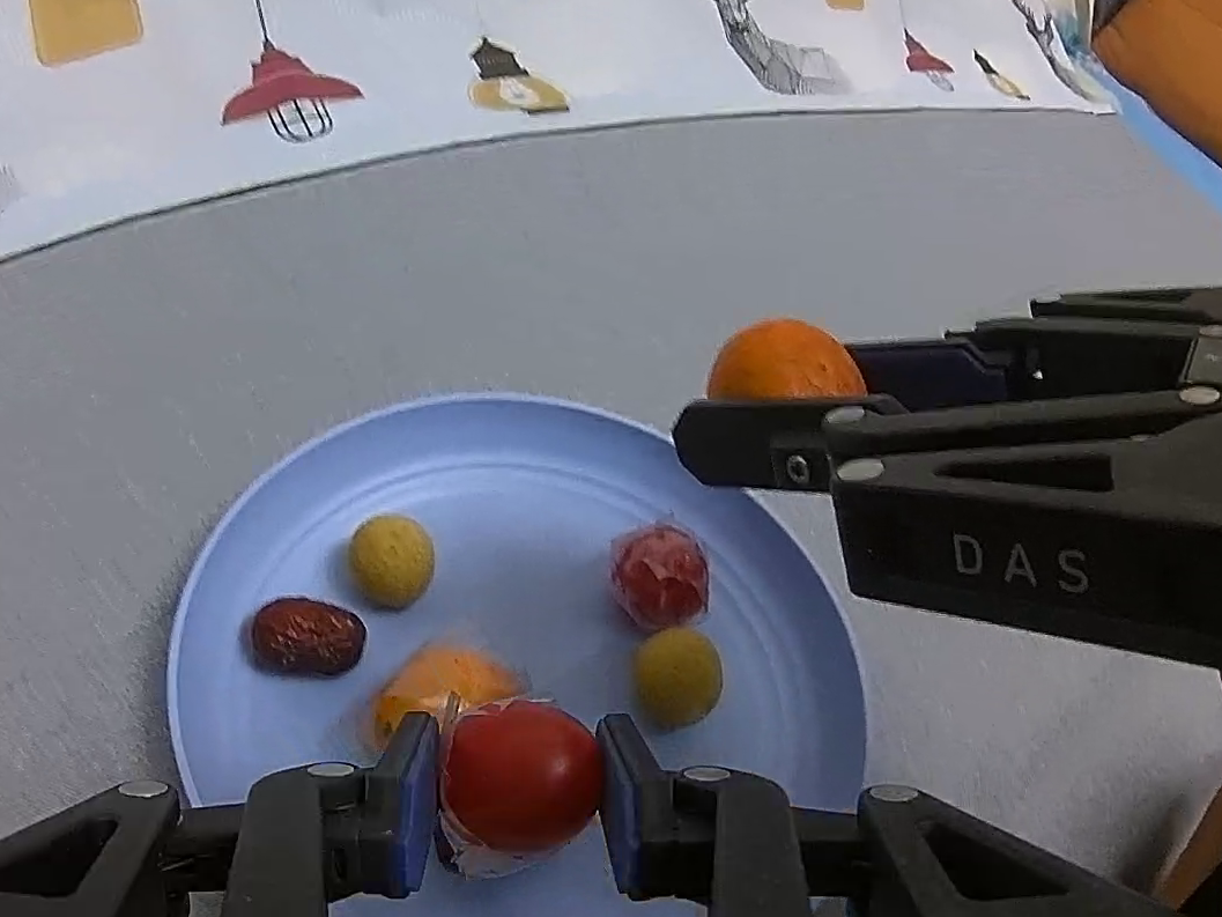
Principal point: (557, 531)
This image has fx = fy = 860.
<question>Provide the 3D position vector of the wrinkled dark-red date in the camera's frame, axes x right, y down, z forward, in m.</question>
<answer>(-0.062, 0.031, 0.231)</answer>
